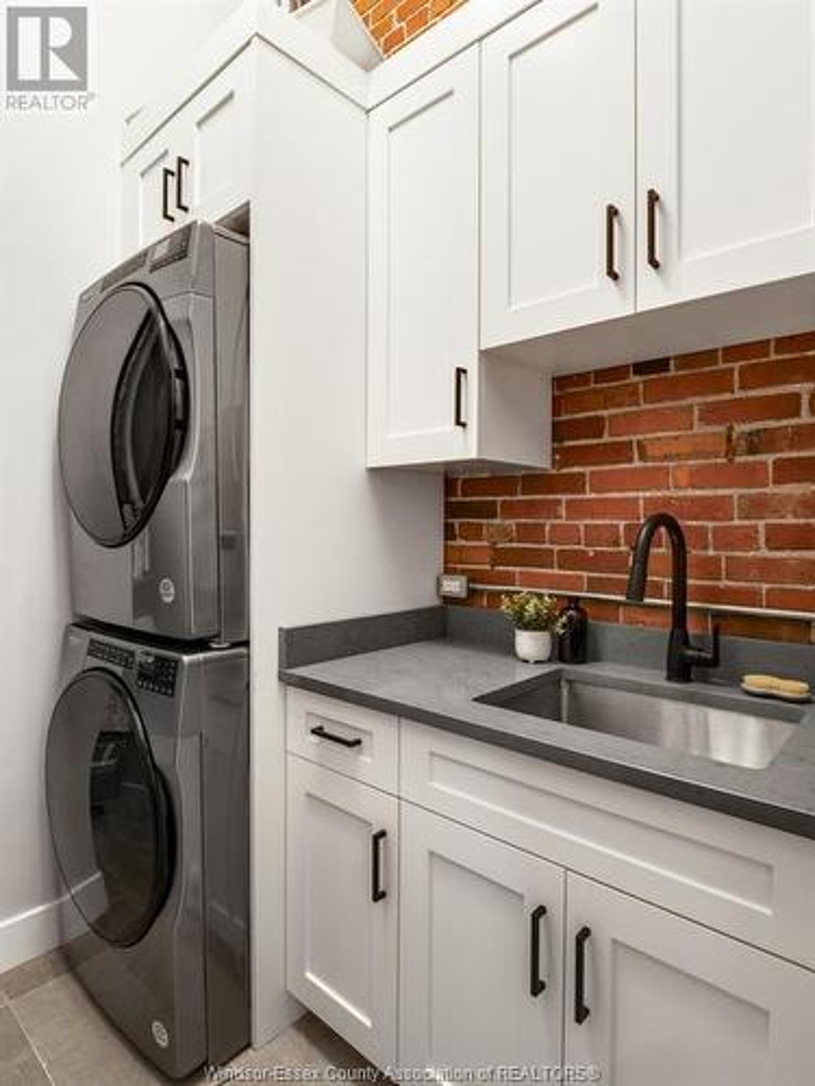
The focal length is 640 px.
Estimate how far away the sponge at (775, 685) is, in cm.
133.4
